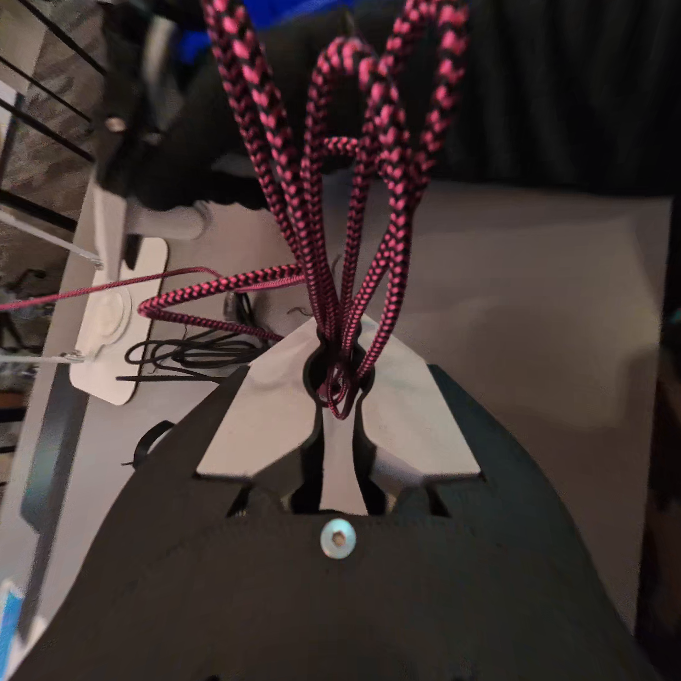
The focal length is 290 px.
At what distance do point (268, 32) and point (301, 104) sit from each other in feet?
0.10

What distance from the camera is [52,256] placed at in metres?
2.20

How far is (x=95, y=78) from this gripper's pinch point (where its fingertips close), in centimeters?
376.6

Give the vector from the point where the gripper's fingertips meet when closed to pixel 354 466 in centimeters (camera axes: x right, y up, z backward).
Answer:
(1.1, -11.4, -7.2)

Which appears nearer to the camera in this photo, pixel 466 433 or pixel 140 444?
pixel 466 433

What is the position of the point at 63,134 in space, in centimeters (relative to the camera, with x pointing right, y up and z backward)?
(-245.3, 182.2, -252.9)

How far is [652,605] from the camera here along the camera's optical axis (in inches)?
6.20

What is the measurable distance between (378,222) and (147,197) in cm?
17.0

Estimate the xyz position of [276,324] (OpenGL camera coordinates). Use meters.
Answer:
(-0.062, 0.015, -0.280)

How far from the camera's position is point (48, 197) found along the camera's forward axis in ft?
7.97

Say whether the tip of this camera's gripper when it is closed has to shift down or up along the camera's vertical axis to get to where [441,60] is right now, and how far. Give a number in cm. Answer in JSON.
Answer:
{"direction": "up", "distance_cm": 3.0}

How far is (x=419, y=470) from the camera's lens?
0.06 metres

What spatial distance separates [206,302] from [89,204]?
383 millimetres

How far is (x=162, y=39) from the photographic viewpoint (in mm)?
152

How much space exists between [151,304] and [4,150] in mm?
5021

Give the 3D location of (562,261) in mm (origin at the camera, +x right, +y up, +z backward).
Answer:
(144, 51, -186)

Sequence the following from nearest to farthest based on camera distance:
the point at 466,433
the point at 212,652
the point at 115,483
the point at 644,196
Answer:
the point at 212,652
the point at 466,433
the point at 644,196
the point at 115,483

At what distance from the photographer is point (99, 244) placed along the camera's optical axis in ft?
0.62

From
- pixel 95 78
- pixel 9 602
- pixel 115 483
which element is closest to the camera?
pixel 115 483

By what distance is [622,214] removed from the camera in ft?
0.58

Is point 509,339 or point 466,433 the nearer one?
point 466,433

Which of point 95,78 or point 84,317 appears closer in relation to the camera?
point 84,317

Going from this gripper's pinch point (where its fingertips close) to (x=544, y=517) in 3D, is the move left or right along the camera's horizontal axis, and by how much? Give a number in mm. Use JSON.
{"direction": "right", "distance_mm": 40}

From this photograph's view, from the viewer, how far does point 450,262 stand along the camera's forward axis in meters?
0.22

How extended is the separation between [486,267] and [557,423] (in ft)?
0.37

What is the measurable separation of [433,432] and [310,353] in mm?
48

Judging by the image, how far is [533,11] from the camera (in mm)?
134
